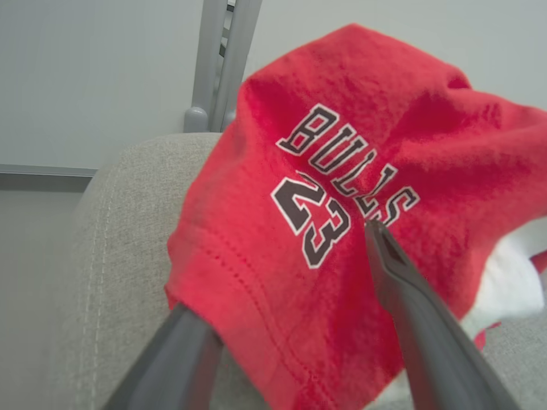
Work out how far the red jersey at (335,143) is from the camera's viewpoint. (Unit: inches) About 4.7 in
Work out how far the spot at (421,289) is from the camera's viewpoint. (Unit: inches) About 2.8 in
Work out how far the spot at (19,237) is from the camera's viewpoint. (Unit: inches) About 20.3 in
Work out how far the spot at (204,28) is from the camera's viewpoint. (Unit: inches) About 18.2 in
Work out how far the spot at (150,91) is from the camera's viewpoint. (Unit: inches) About 19.8 in
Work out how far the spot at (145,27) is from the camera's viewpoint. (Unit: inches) About 17.3 in
